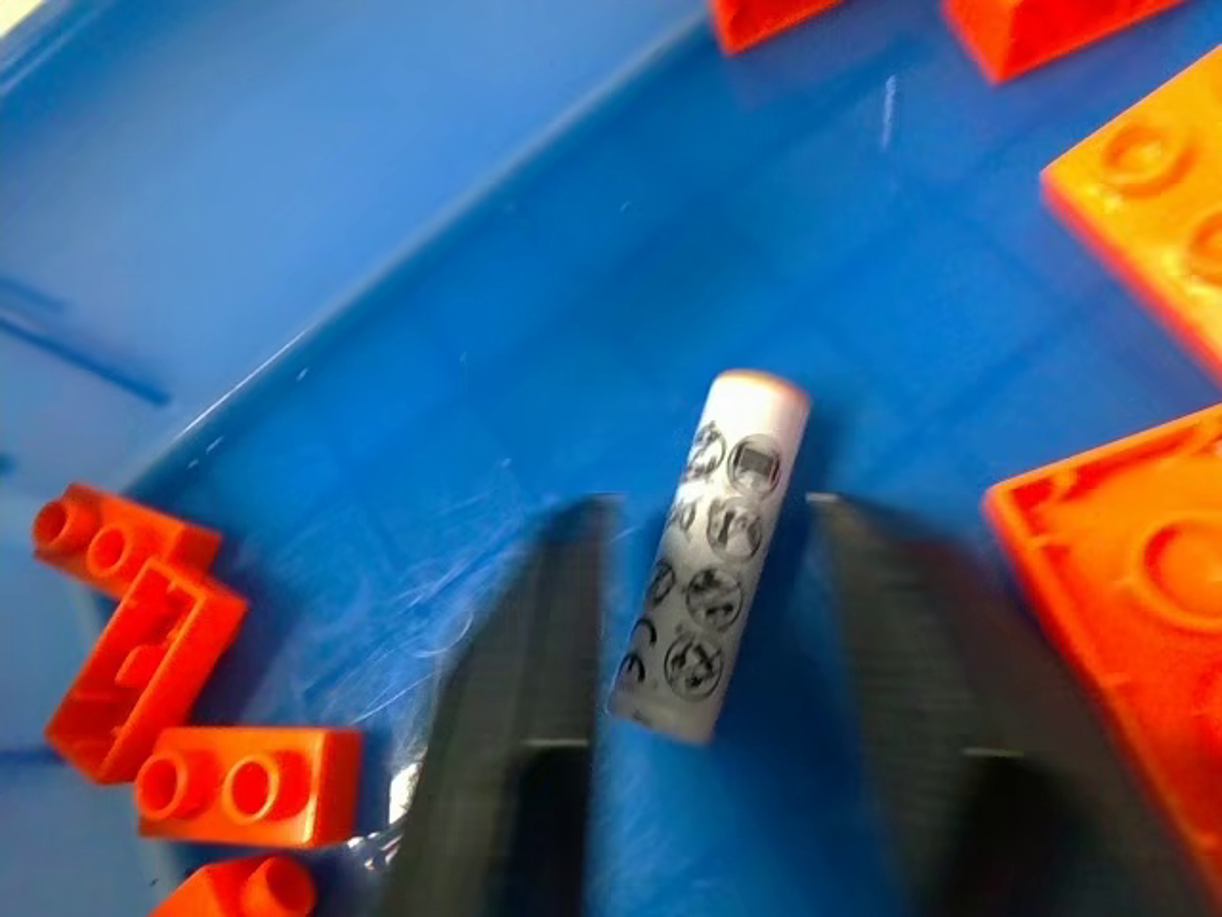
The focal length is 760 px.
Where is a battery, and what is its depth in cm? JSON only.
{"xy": [676, 667], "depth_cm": 10.2}
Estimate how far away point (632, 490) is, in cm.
12.5
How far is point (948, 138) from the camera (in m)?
0.126
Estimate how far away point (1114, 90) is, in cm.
11.8
